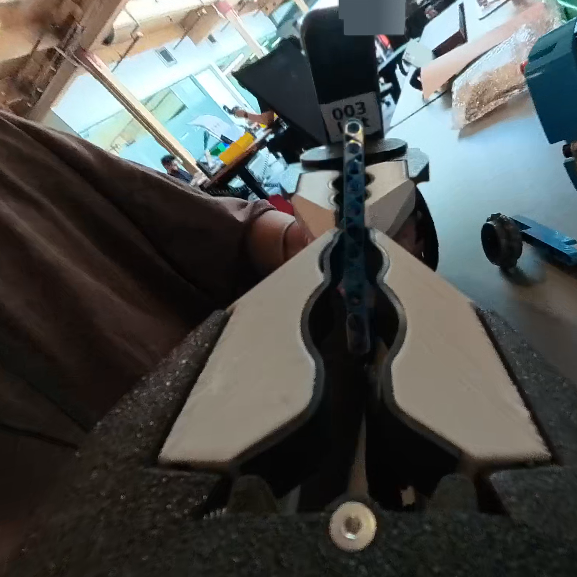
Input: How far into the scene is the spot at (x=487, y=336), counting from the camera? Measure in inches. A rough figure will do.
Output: The spot at (x=487, y=336) sits about 3 in away.
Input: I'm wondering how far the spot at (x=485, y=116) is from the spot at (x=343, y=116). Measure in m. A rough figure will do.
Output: Roughly 0.31 m.
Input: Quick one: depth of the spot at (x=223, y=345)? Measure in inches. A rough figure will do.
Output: It's 4 in away.
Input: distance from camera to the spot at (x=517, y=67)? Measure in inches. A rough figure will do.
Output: The spot at (x=517, y=67) sits about 17 in away.
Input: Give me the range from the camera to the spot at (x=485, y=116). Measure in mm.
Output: Looks like 470 mm.
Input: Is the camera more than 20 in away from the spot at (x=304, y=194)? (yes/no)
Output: no
